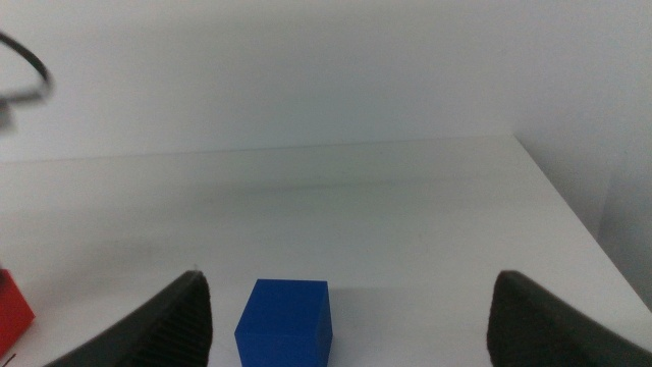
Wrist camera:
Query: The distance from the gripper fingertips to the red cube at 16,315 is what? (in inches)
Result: 13.6 in
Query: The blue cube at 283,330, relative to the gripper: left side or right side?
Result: left
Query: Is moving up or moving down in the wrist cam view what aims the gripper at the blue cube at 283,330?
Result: down
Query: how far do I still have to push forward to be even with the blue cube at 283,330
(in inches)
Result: 5.1 in
